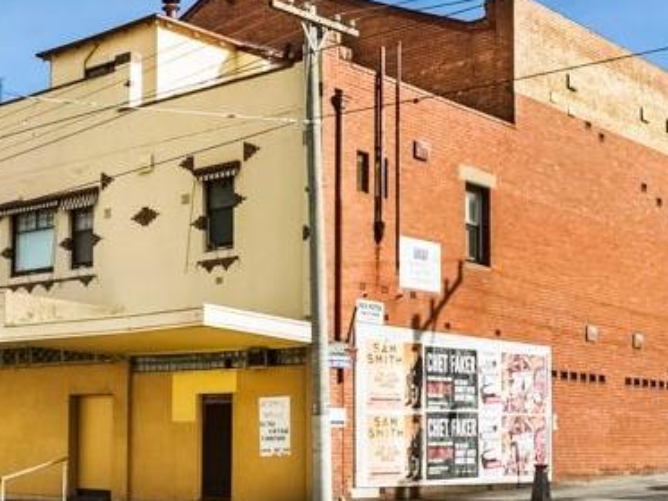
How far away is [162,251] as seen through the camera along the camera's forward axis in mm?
25551

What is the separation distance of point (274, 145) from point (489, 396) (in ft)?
25.2

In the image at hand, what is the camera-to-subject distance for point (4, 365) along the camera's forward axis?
93.5ft

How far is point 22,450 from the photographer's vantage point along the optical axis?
2764cm

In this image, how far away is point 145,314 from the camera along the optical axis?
21.5 metres

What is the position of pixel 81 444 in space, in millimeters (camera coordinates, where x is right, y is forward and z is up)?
(-5478, 26849, -4216)

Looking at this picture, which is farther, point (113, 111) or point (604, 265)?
point (604, 265)

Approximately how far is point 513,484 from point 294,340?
7.91 meters

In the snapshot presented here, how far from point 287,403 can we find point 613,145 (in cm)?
1398

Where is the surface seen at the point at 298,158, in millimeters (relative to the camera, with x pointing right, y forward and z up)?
(-670, 23324, 1719)

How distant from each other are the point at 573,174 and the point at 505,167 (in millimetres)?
3393

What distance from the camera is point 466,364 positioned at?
26.6 m

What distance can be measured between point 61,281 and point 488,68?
1107 centimetres

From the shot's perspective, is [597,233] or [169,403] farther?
[597,233]

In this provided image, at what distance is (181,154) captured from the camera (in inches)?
998

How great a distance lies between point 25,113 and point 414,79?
374 inches

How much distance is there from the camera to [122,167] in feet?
87.0

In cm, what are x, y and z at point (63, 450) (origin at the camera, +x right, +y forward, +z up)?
(-583, 2665, -430)

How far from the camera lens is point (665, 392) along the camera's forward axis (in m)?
34.2

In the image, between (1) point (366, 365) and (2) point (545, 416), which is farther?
(2) point (545, 416)

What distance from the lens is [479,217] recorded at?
27784 mm
